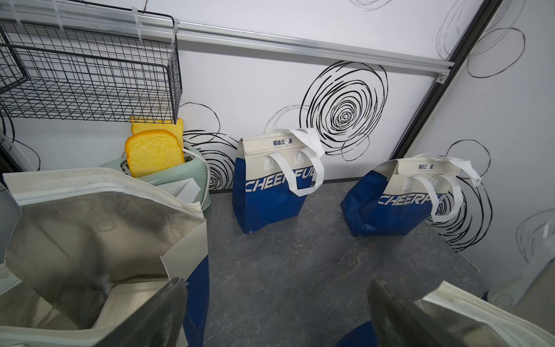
From where the picture was taken, the mint toaster at pixel column 177, row 173 is about 44 centimeters away.
The z-distance from the camera to the corner bag at pixel column 399, row 201 is 49 centimeters.
The photo places the back bag at pixel column 270, row 183 at a depth of 46 centimeters.
The distance separating the mint toaster at pixel column 177, row 173 and the back bag at pixel column 270, row 183 is roughly 22 centimeters.
From the lens, point column 76, row 20 is about 33 centimeters away.
From the look of it, point column 364, row 68 is 58 centimeters from the camera.
